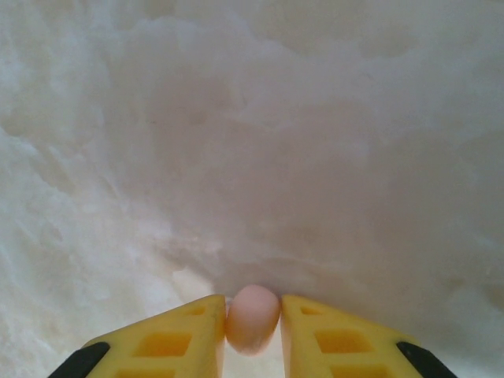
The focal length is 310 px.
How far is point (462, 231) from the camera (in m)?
0.066
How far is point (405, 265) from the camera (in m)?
0.074
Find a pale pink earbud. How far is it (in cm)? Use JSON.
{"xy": [252, 319], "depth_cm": 8.7}
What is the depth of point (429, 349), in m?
0.077
